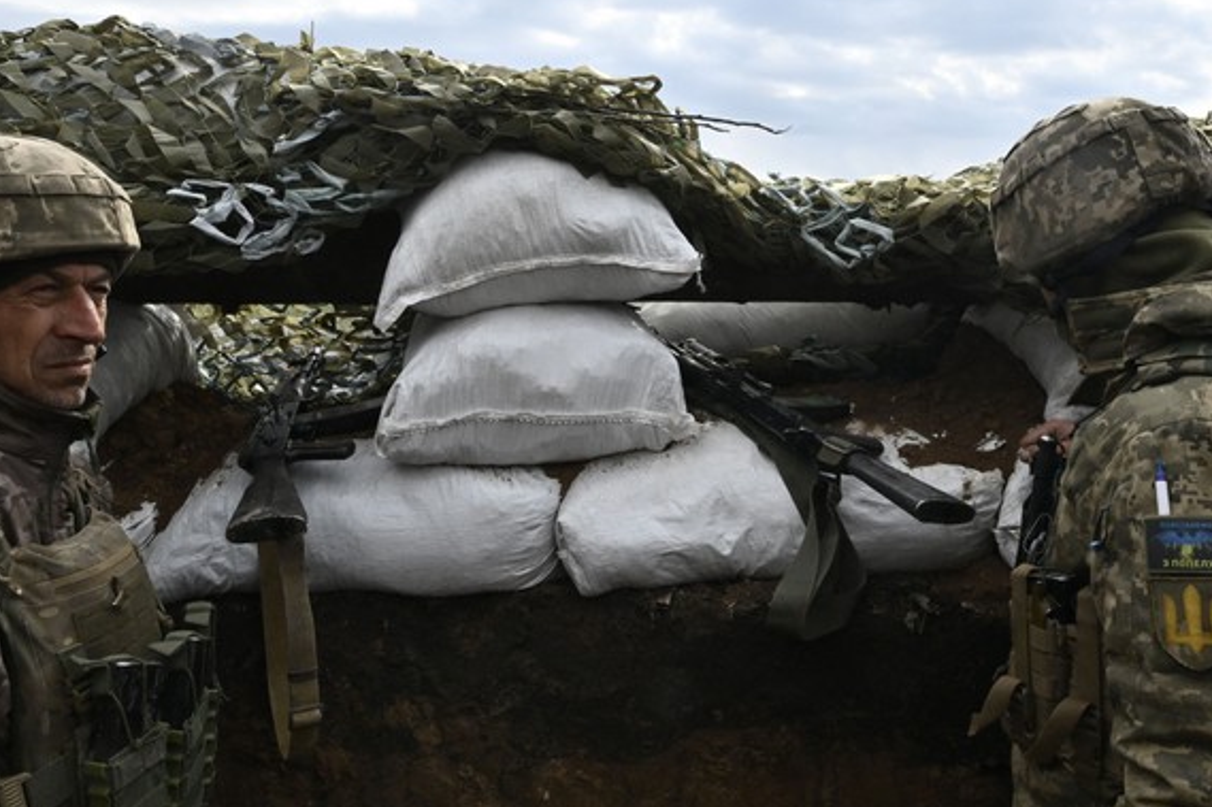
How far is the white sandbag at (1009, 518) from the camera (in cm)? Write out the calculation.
Endpoints: (1023, 460), (1001, 559)
Real size ≈ 23.9 cm
Size in the image = √((1023 − 1001)² + (559 − 460)²) = 101 px
Focal length ≈ 1320 px
Distance = focal length × real size / size in the image = 1320 × 23.9 / 101 = 312.4 cm
